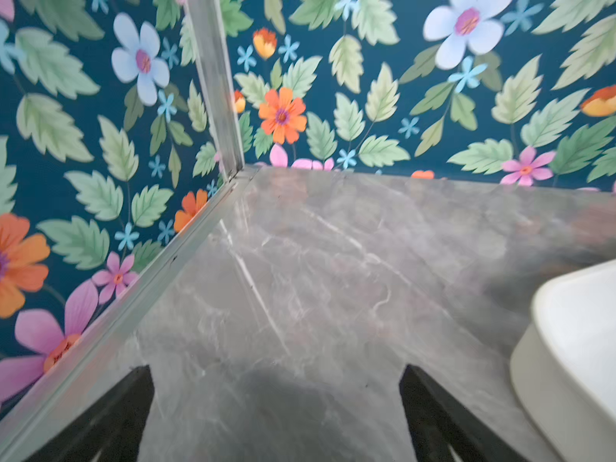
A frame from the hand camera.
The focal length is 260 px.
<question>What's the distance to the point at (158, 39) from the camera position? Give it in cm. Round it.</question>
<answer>30</answer>
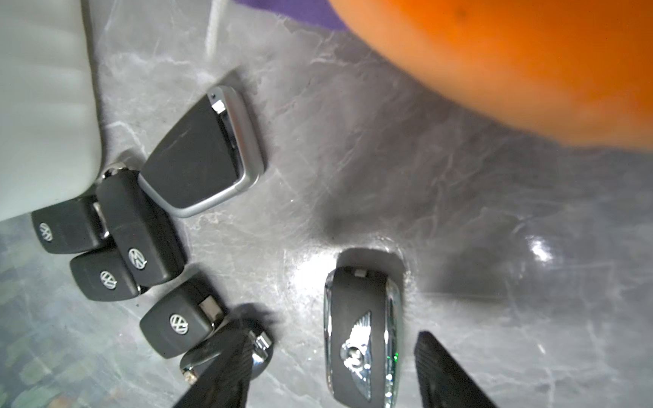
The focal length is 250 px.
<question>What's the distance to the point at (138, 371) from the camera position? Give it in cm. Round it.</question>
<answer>21</answer>
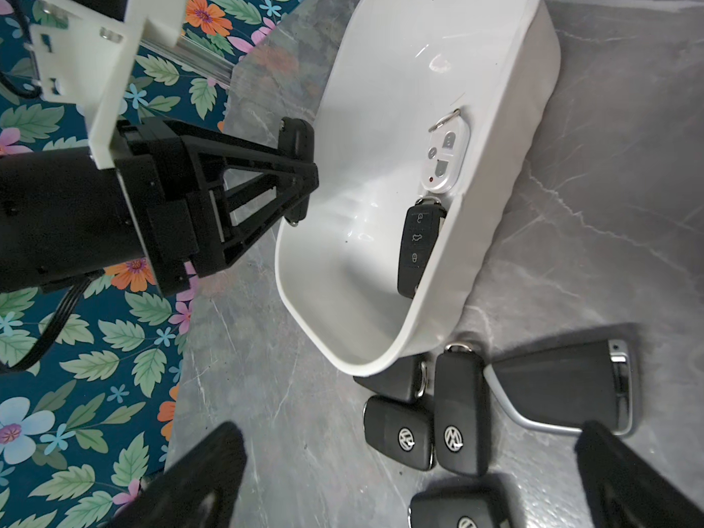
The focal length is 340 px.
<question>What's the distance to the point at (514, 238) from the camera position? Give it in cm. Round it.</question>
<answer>20</answer>
